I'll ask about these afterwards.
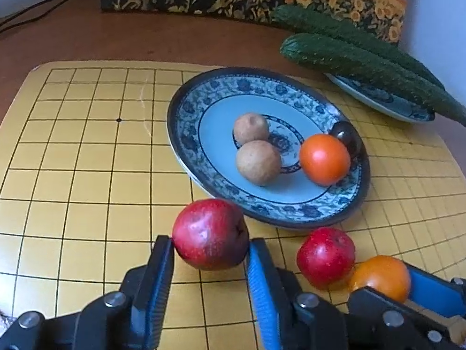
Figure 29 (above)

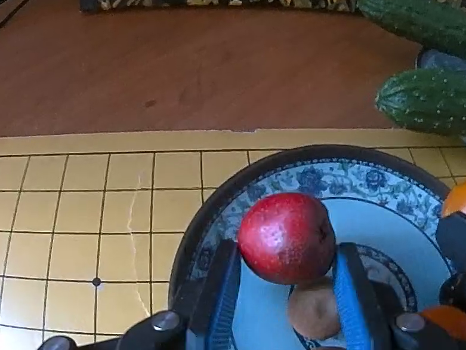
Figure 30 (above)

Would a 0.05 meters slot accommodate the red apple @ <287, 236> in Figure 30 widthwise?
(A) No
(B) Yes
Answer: (B) Yes
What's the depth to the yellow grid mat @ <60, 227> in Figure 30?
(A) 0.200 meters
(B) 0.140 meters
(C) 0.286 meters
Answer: (B) 0.140 meters
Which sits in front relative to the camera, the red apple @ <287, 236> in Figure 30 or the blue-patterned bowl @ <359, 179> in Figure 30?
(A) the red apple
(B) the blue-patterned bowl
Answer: (A) the red apple
